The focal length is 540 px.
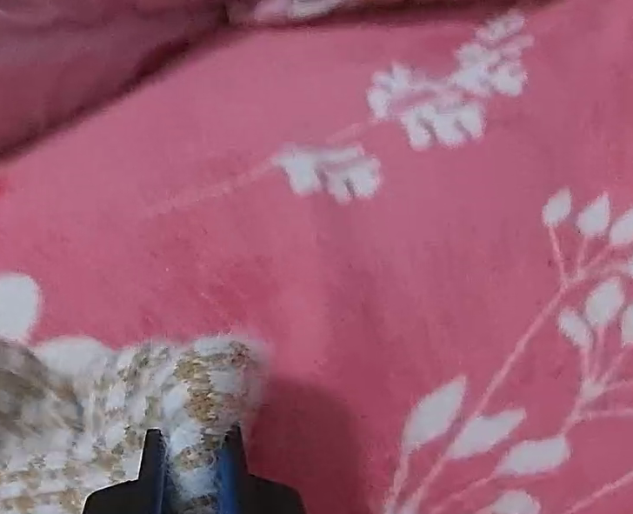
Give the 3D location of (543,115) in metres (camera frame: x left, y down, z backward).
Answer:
(-0.110, -0.067, -0.233)

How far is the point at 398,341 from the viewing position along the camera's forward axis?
18.0cm

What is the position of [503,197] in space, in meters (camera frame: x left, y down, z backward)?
(-0.076, -0.025, -0.208)

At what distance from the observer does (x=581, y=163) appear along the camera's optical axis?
21.0 centimetres

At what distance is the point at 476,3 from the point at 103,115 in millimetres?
266

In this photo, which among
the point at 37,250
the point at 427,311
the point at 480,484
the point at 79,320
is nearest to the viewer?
the point at 480,484

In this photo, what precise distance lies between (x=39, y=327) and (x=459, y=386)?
19.8cm

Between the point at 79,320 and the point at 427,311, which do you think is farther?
the point at 79,320

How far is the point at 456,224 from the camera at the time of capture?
205 mm

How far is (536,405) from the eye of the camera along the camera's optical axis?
0.151 m

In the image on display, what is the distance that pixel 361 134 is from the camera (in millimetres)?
258

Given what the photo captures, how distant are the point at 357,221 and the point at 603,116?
0.133 metres

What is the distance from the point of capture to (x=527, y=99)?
0.244 meters

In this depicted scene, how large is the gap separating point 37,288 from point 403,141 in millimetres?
203

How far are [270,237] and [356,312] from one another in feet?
0.191

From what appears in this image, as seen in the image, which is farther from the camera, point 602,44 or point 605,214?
point 602,44

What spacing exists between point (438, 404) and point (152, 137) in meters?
0.248

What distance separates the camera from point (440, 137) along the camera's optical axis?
240 mm

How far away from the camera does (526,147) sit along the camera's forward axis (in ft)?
0.732

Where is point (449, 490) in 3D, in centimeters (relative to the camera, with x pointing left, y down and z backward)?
(-4.1, 6.5, -14.2)

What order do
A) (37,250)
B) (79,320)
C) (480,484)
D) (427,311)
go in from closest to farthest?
(480,484) → (427,311) → (79,320) → (37,250)

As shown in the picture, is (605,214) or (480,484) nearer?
(480,484)

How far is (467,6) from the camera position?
11.35 inches
